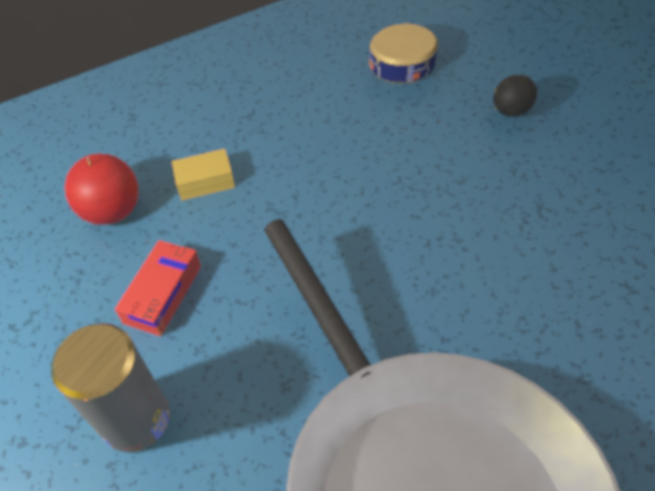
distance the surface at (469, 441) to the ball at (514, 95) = 41 centimetres
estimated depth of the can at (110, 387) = 42 centimetres
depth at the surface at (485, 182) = 70 centimetres
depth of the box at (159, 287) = 59 centimetres
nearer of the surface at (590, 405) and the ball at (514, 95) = the surface at (590, 405)
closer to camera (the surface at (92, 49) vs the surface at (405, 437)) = the surface at (405, 437)
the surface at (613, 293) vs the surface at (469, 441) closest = the surface at (469, 441)
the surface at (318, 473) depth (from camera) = 48 centimetres
